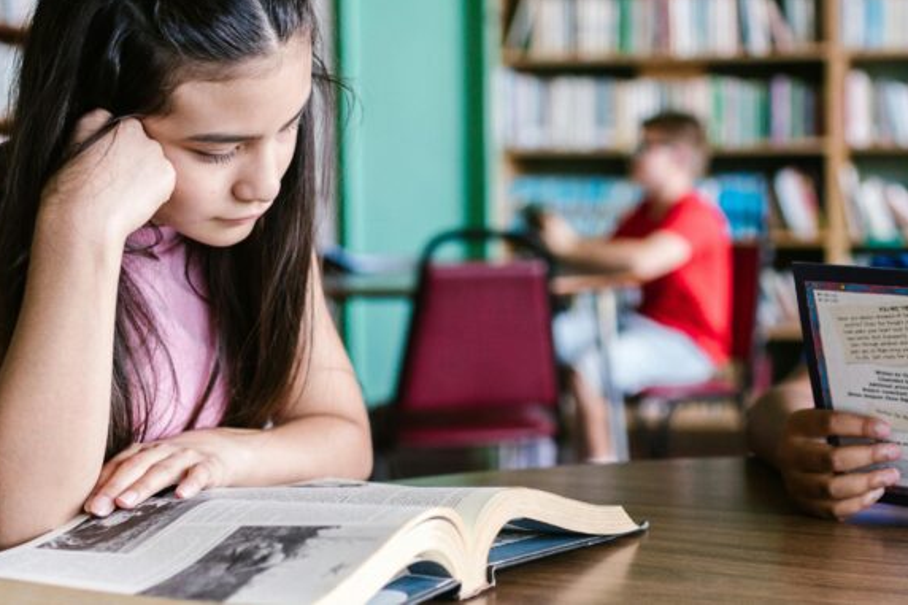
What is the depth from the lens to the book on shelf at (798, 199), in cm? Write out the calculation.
Opposite edges: (787, 167), (807, 240)
Real size across the view ≈ 28.2 cm
Apparent size = √((807 - 787)² + (240 - 167)²) = 76 px
Focal length ≈ 1340 px
Distance from the camera = focal length × real size / apparent size = 1340 × 28.2 / 76 = 497.2 cm
